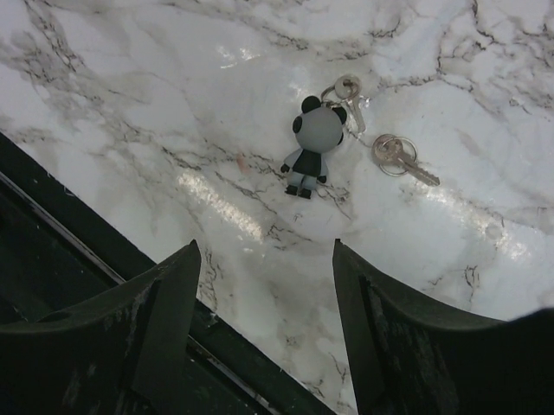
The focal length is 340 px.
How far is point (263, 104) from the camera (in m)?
0.213
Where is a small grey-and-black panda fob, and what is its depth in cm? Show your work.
Location: (318, 127)
Edge pixels: (292, 194), (327, 106)
Apparent size = sqrt((327 - 292)**2 + (194 - 106)**2) = 95 px
True size ~ 5.3 cm
Depth = focal length * true size / apparent size = 340 * 5.3 / 95 = 19.0 cm
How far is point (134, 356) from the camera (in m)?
0.083
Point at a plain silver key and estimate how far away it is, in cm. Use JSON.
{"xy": [389, 153], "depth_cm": 20.0}
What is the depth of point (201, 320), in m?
0.232
